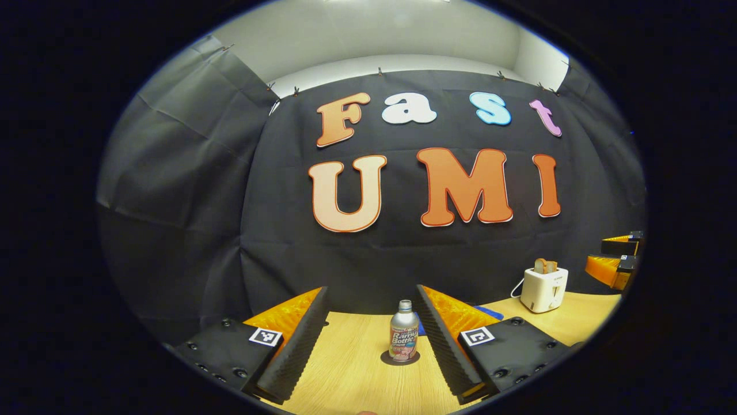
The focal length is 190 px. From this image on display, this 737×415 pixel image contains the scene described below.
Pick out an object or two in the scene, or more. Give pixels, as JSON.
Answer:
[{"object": "white toaster", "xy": [544, 288]}, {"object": "small metal water bottle", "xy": [403, 337]}, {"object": "table", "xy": [357, 380]}]

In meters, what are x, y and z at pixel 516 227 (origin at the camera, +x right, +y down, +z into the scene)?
(0.461, 0.063, 0.439)

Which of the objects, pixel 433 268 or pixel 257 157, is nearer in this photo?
pixel 433 268

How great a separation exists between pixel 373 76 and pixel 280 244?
88.9 centimetres

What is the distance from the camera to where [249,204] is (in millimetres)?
641

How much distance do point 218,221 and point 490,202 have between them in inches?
37.80

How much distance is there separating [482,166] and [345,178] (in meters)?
0.440

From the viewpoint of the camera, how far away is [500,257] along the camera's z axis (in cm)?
44.6

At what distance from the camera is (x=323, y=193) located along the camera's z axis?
0.581 m

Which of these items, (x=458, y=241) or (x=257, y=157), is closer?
(x=458, y=241)

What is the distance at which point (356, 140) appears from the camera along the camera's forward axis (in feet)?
1.941

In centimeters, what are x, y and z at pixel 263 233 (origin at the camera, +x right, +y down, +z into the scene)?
(-40.5, 10.0, 62.1)

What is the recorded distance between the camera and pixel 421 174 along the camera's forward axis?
52.4 centimetres

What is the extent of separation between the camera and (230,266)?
1.835ft

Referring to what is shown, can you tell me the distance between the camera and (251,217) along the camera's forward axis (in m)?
0.635

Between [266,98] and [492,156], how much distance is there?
3.626ft

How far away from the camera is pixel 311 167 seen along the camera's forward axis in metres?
0.611
